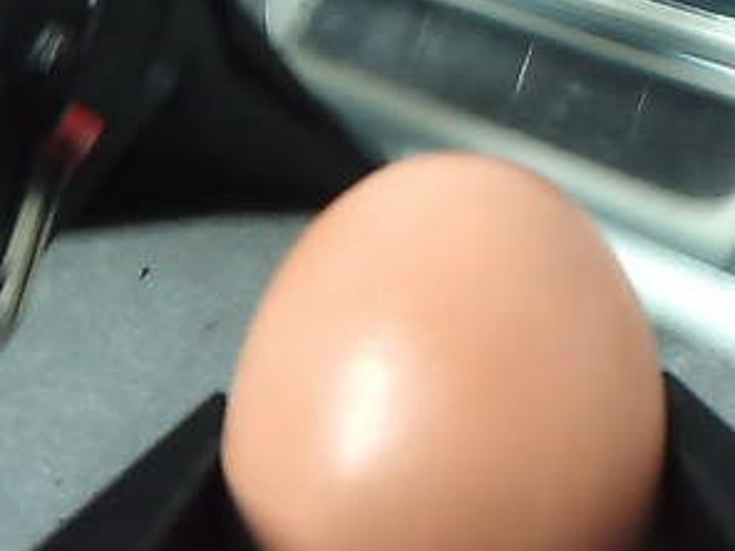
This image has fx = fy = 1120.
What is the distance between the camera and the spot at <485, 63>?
18.2 inches.

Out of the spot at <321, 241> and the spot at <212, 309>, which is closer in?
The spot at <321, 241>, by the look of it.

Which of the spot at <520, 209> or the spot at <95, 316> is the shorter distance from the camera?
The nearer one is the spot at <520, 209>.

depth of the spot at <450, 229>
Maybe 3.9 inches.

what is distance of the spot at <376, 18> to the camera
It's 19.4 inches away.

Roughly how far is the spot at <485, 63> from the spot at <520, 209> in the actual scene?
Straight line: 14.6 inches.

